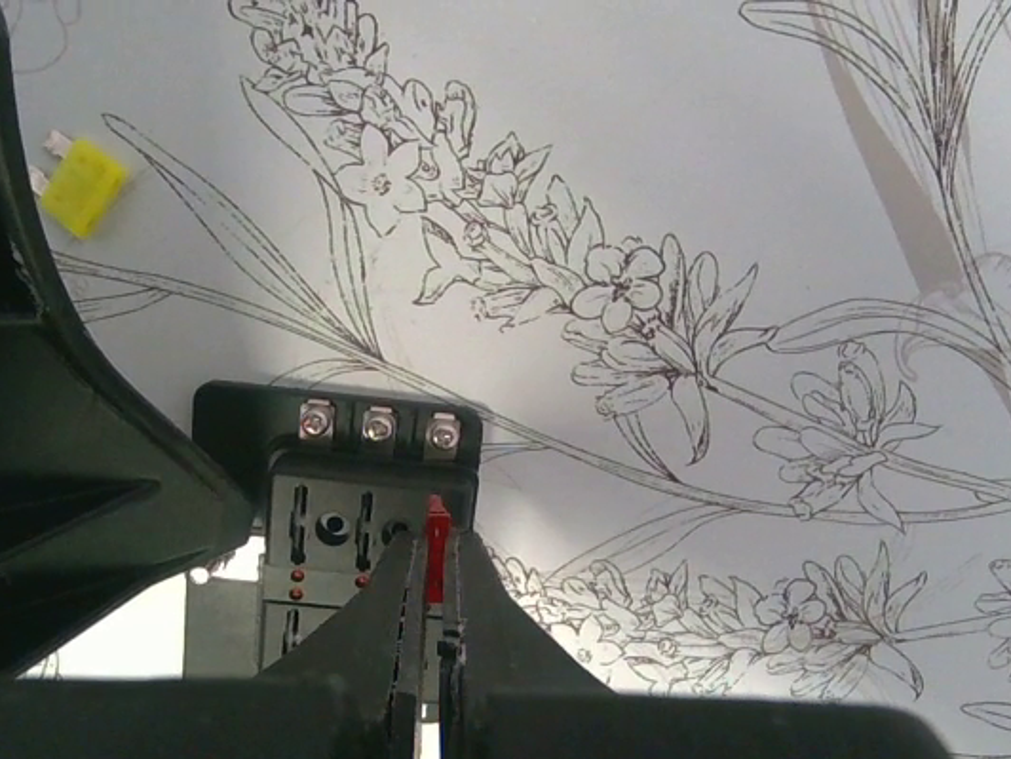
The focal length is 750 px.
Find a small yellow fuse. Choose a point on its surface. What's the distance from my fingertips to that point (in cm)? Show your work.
Where the fingertips would meet: at (414, 551), depth: about 14.9 cm
Small yellow fuse: at (88, 179), depth: about 16.9 cm
Forward = object depth - fingertip depth = 16.9 - 14.9 = 2.0 cm
Right of the fingertips: about -7.5 cm
Down from the fingertips: about -8.2 cm
Total distance = sqrt(forward^2 + right^2 + down^2) = sqrt(2.0^2 + (-7.5)^2 + (-8.2)^2) = 11.3 cm
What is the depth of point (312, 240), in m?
0.18
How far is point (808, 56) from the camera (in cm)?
17.0
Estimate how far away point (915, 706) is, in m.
0.21
